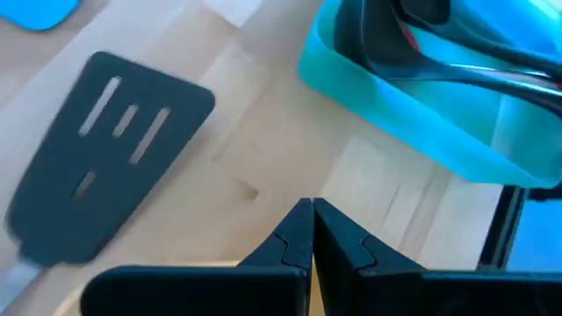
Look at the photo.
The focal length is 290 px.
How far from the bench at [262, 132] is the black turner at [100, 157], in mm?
125 mm
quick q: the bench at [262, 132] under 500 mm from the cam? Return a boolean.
true
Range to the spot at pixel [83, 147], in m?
0.189 m
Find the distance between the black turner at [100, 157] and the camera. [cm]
19.1 cm
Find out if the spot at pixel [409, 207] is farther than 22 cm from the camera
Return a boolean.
true
